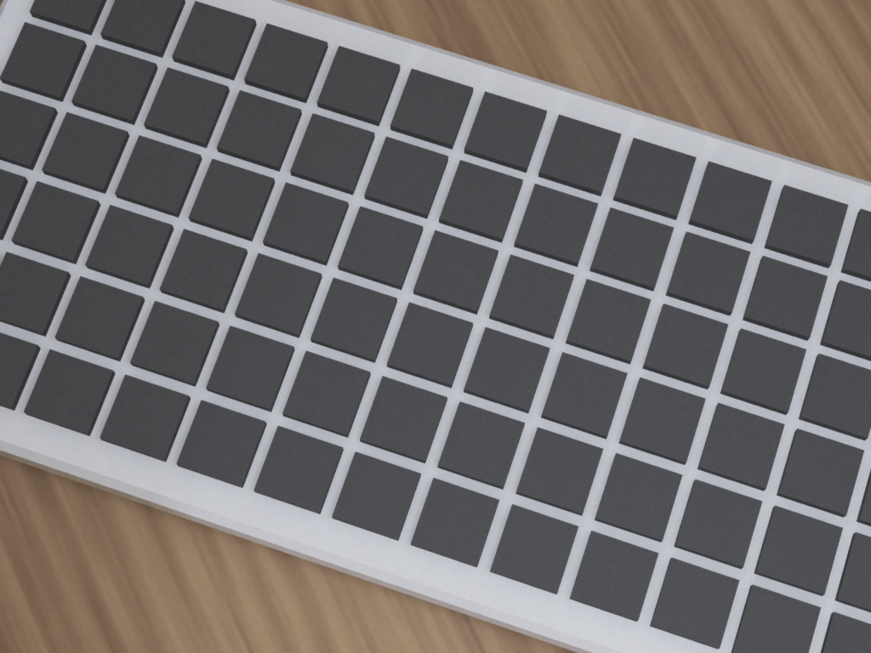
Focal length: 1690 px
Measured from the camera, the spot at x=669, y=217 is 16.1in away.
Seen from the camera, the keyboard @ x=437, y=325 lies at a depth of 15.7in.
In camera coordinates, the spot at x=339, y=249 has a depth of 16.0in.
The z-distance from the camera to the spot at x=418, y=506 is 15.3in.
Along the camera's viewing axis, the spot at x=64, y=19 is 16.6in out.
